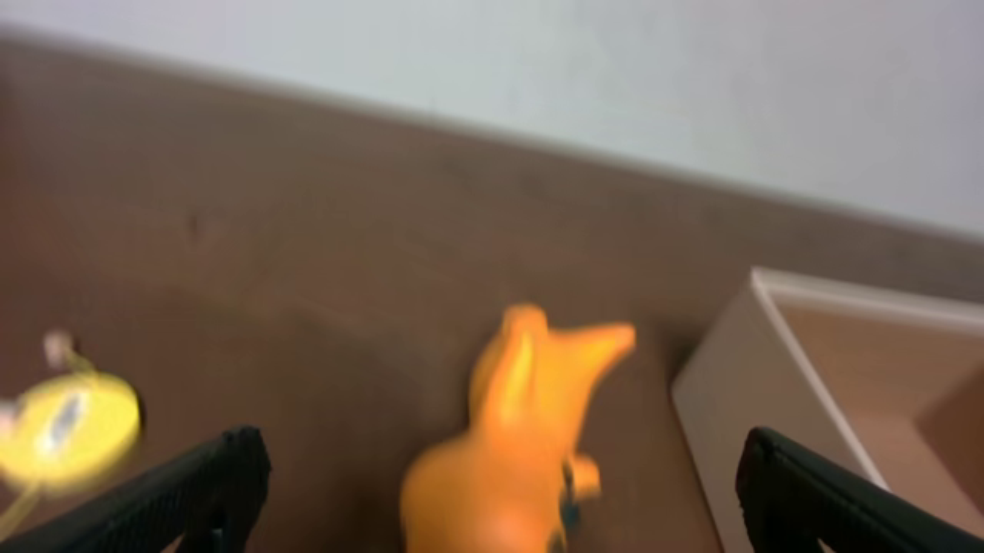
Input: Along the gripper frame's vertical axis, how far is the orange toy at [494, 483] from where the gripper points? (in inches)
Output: Down by 3.0 in.
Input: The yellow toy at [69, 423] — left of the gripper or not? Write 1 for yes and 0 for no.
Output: 1
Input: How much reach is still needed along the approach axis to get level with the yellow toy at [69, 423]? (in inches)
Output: Roughly 3.8 in.
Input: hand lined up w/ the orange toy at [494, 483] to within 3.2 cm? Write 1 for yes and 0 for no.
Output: 0
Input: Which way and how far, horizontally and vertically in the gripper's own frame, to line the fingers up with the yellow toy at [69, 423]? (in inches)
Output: Left by 7.4 in, down by 3.3 in.
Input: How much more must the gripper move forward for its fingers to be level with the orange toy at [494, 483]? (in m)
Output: Roughly 0.060 m.
